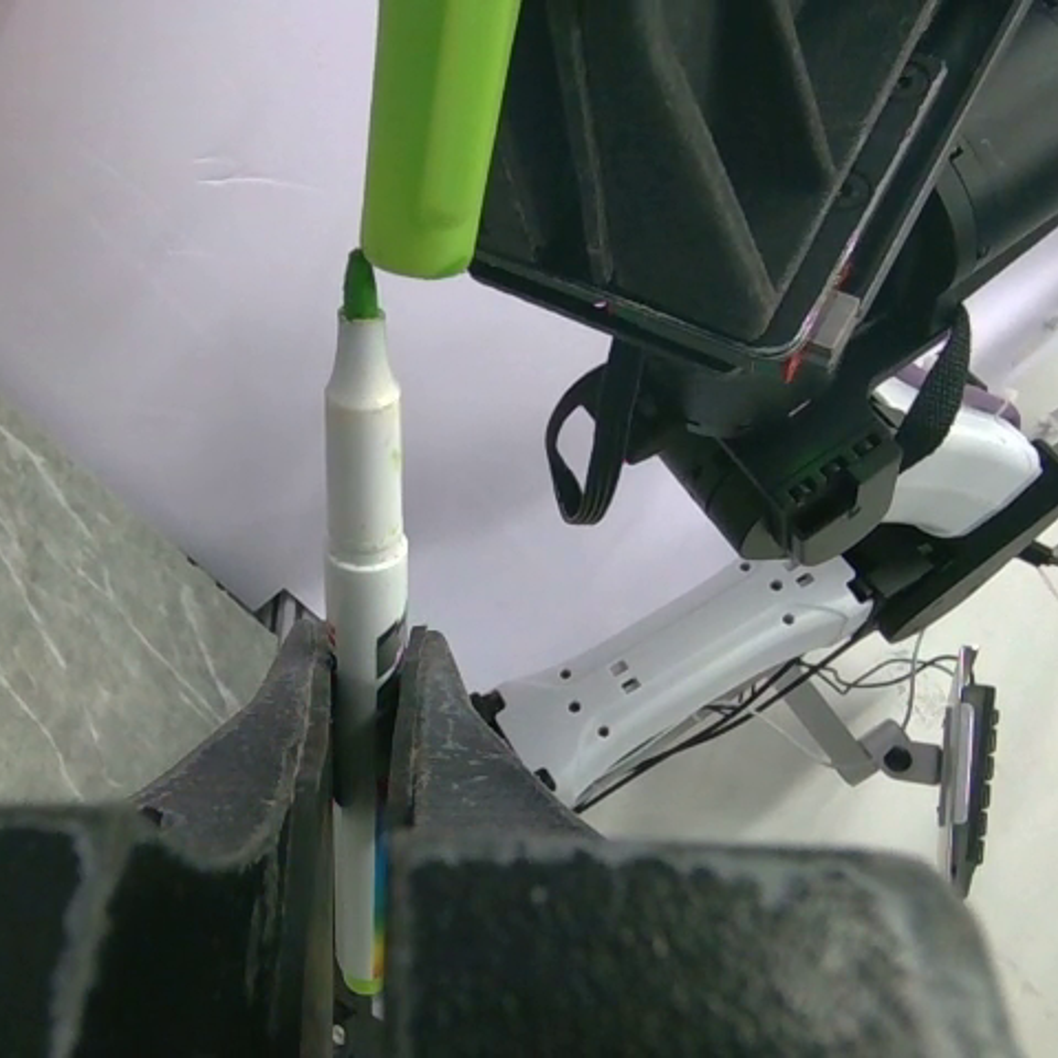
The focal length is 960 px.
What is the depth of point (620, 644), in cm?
48.2
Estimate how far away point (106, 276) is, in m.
0.650
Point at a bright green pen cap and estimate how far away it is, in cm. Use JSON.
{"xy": [426, 219], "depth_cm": 8.4}
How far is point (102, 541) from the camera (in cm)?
60.6
